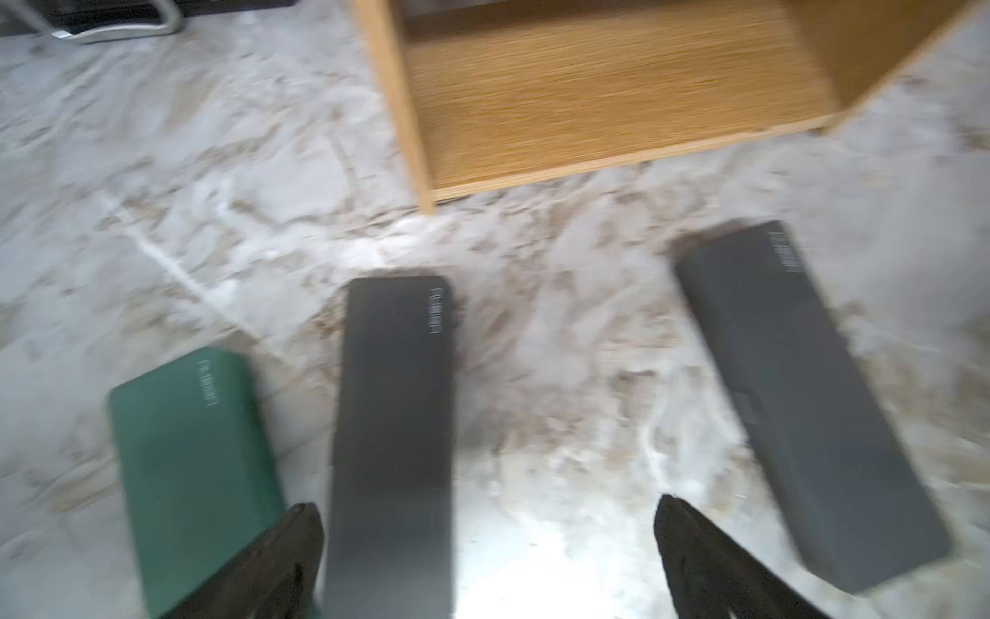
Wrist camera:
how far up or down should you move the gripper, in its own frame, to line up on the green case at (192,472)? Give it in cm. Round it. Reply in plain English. The gripper's vertical error to the green case at (192,472), expressed in its own frame, is 7 centimeters down.
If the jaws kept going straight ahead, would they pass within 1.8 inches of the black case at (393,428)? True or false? False.
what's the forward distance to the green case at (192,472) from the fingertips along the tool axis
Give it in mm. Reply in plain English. Along the tool axis, the green case at (192,472) sits beyond the tool tip by 75 millimeters.
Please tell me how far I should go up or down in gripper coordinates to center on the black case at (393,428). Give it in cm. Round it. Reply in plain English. The up/down move of the end effector in its own frame that lines it up with the black case at (393,428) is 5 centimeters down.
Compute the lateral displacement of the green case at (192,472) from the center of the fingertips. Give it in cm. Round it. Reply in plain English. The sideways correction needed to align the end effector with the green case at (192,472) is 16 centimeters to the left.
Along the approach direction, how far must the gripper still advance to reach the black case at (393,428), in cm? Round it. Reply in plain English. Projected onto the approach axis, the distance from the fingertips to the black case at (393,428) comes to 9 centimeters.
